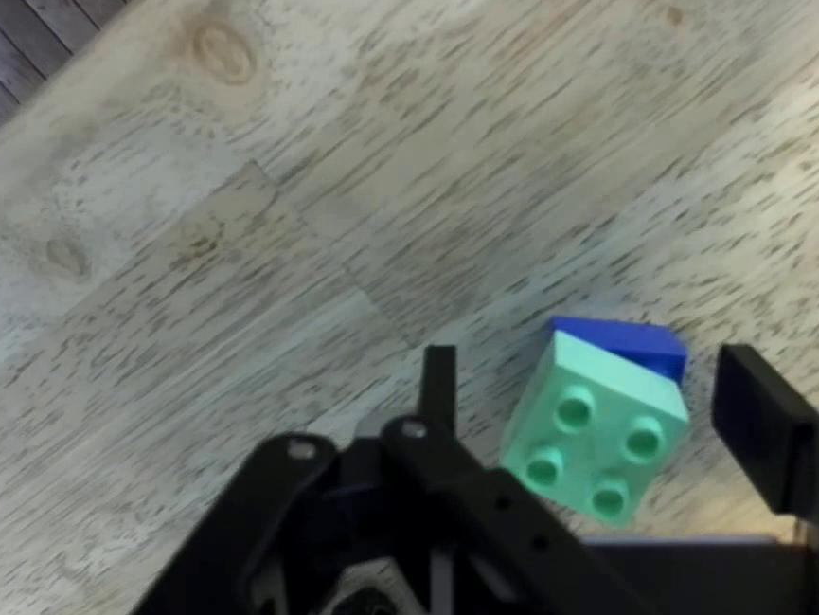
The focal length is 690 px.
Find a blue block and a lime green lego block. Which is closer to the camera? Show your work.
Blue block: pixel (641, 342), depth ≈ 16.8 cm
Lime green lego block: pixel (598, 425), depth ≈ 14.6 cm
Compare the depths: 14.6 < 16.8
Closer: lime green lego block
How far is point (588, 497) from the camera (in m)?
0.149
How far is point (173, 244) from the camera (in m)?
0.175
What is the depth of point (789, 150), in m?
0.167
